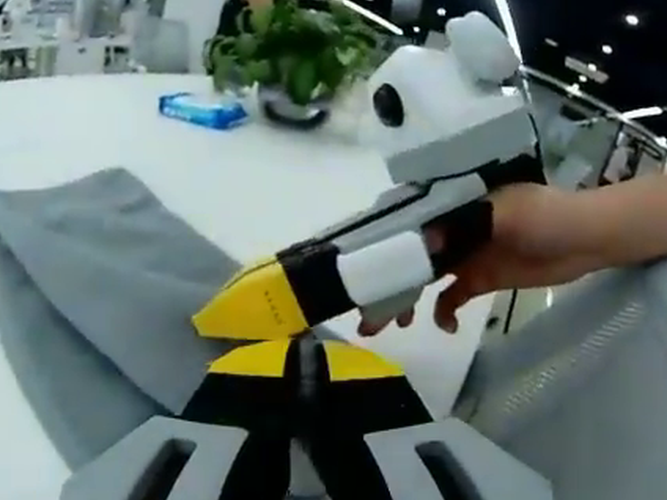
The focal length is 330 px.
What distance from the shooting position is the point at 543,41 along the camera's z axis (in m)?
3.521

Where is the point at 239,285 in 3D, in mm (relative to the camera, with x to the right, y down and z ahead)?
(-35, 14, 124)

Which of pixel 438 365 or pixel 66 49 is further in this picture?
pixel 66 49

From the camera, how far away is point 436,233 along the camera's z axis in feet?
0.426

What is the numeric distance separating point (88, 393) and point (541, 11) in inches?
216.52

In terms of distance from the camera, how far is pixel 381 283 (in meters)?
0.119

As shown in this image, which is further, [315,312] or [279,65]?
[279,65]

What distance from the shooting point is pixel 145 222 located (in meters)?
0.257

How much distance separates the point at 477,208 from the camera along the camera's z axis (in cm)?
12.7

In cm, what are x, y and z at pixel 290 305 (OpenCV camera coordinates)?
(-1.6, 2.1, 12.3)

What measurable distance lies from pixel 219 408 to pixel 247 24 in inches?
31.78

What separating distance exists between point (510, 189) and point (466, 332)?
0.184 metres

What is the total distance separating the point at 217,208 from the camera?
0.342 metres

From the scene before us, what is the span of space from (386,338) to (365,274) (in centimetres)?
15.4

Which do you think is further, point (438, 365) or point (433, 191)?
point (438, 365)

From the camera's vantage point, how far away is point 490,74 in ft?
0.417

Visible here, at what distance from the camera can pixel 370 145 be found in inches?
30.66
